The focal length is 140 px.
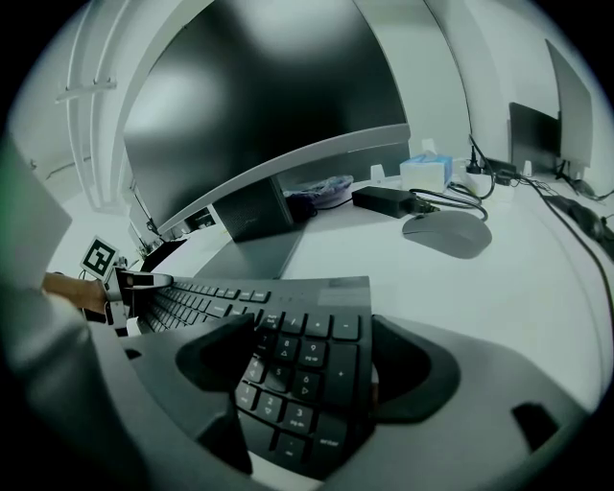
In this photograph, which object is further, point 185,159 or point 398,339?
point 185,159

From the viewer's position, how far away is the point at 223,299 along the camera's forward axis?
140 millimetres

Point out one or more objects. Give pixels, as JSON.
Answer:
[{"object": "grey mouse", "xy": [447, 234]}]

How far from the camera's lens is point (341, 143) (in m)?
0.121

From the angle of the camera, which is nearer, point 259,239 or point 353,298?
point 353,298

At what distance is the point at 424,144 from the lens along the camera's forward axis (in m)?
0.234

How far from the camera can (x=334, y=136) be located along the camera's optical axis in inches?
4.71

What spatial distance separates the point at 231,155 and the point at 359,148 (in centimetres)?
14.8

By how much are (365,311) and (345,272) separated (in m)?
0.065

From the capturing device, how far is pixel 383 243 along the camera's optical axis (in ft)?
0.597

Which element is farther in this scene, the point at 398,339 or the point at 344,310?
the point at 344,310

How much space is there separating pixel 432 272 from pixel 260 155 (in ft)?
0.727

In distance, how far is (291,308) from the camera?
0.123m

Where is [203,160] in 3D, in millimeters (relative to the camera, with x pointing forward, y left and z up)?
(161, 149, 117)

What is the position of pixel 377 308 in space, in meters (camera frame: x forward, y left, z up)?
(0.115, -0.059, -0.056)

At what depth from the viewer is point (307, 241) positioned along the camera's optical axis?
246mm

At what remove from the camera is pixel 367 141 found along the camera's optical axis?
11.4cm

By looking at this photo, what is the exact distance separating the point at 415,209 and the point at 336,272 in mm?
172
